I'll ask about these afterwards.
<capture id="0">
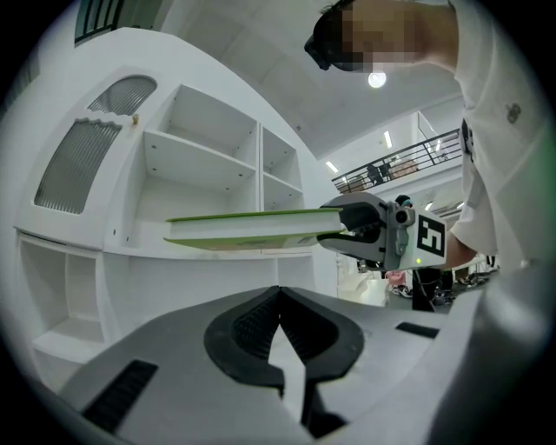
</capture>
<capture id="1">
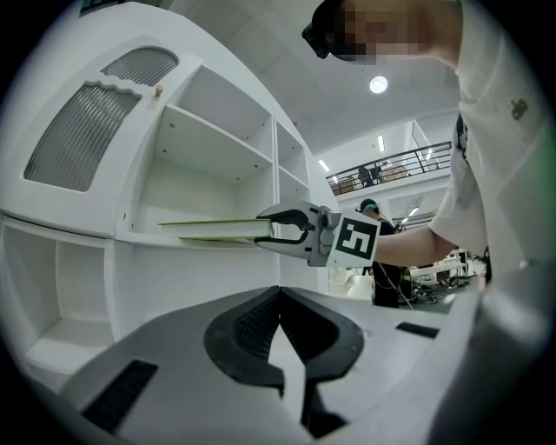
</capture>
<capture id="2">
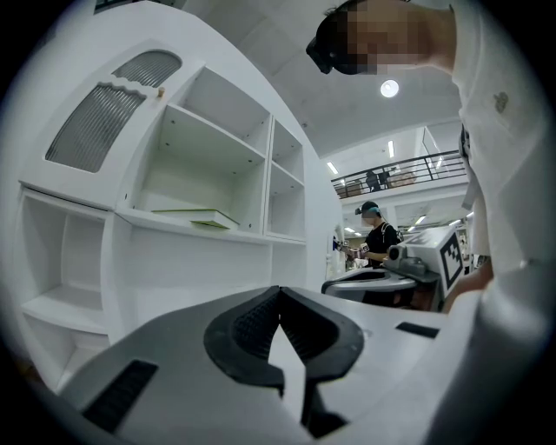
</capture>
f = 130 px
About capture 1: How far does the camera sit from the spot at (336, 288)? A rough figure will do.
Around 49 inches.
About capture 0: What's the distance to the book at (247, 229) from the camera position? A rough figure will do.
Around 6 inches.
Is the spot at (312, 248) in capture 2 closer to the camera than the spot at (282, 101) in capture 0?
Yes.
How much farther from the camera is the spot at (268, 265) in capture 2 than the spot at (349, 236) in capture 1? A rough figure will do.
22 inches.
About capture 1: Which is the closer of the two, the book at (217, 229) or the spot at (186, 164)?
The book at (217, 229).
